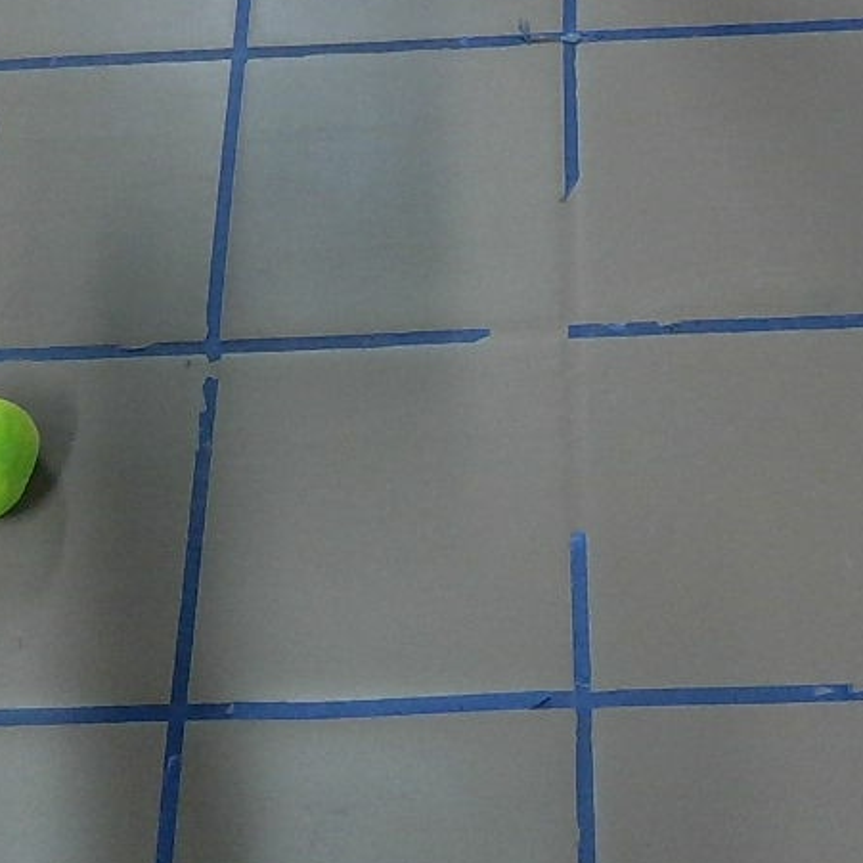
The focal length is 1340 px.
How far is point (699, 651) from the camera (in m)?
0.79
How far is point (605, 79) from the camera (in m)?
0.96
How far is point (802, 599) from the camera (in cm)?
80.1
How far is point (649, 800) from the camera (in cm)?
76.0
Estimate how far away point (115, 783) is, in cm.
77.9
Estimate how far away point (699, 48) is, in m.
0.97
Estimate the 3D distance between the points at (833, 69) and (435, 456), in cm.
39.7
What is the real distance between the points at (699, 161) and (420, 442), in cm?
28.0
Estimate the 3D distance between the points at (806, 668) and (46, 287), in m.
0.56
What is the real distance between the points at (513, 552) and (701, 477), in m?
0.13
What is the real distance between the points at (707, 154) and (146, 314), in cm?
40.2
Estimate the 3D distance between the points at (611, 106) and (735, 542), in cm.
32.9
